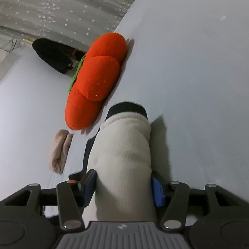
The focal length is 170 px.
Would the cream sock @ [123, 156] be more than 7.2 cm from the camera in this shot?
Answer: yes
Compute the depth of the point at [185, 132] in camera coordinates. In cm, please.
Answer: approx. 14.2 cm
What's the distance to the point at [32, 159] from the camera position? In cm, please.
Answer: approx. 176.4 cm
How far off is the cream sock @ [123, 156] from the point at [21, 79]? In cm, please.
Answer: approx. 258.9 cm
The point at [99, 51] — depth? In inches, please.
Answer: approx. 17.4 in
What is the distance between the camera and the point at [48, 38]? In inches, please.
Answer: approx. 90.2 in
